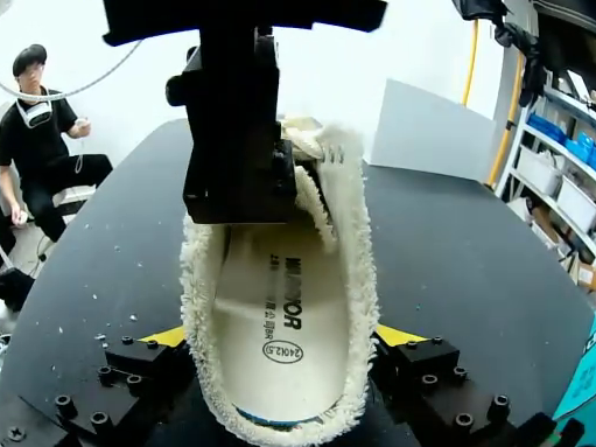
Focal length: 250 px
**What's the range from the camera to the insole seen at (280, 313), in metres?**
~0.110 m

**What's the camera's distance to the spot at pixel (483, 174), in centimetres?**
~41.8 cm

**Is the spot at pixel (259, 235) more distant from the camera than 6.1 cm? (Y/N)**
Y

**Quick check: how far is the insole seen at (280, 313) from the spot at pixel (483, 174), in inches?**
~21.2 in

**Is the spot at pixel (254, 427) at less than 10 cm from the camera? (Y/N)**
Y

